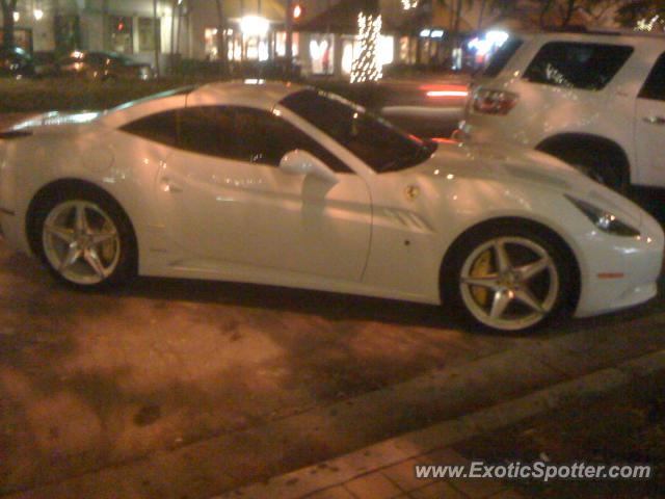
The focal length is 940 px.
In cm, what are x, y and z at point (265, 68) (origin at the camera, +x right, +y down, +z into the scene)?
(-182, -492, 2542)

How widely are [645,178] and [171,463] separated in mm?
5527

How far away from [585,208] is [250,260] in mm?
2106

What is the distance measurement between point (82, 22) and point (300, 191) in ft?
112

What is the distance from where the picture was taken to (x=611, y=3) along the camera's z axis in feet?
81.9

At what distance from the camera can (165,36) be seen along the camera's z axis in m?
40.3

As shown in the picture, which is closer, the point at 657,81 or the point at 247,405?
the point at 247,405

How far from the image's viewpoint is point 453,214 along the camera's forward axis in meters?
5.64

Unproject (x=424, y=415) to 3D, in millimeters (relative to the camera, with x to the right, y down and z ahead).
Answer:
(466, 839, 4746)

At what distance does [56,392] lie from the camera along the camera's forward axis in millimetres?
4926

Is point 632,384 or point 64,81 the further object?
point 64,81

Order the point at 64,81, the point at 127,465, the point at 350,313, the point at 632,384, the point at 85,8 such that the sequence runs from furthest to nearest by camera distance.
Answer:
1. the point at 85,8
2. the point at 64,81
3. the point at 350,313
4. the point at 632,384
5. the point at 127,465

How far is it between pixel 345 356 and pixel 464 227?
106cm

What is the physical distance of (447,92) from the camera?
11.7 metres

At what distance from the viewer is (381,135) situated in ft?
21.2

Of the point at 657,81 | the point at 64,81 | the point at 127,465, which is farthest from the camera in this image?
the point at 64,81

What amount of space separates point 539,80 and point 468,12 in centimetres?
3090

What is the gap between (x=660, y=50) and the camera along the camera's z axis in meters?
8.21

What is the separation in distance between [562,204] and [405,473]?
2270 millimetres

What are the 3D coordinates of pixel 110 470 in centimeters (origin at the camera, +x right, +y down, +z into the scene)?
(-99, 98, 417)

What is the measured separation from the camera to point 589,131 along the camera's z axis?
820cm

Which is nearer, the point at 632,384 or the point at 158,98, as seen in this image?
the point at 632,384

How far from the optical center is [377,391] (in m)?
5.00
